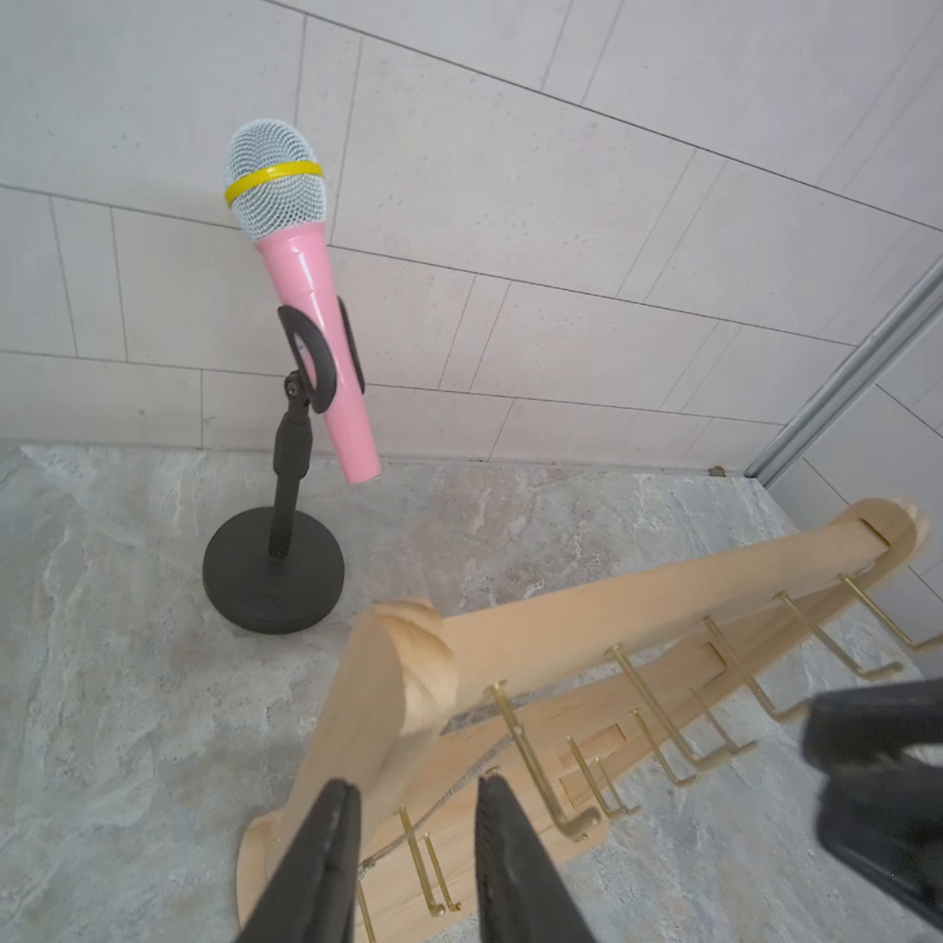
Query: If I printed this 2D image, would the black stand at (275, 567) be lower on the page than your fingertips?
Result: Nope.
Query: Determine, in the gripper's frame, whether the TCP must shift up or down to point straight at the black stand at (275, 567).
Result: To aim directly at the black stand at (275, 567), the end effector must shift, in its own frame, down.
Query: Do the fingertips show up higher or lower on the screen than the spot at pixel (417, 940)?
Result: In the picture, the fingertips appear higher than the spot at pixel (417, 940).
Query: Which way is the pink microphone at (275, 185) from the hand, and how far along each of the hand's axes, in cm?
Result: Should be 6.8 cm left, 9.8 cm up and 22.3 cm forward.
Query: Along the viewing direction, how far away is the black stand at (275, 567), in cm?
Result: Close to 41.6 cm.
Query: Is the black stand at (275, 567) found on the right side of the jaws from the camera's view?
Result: nope
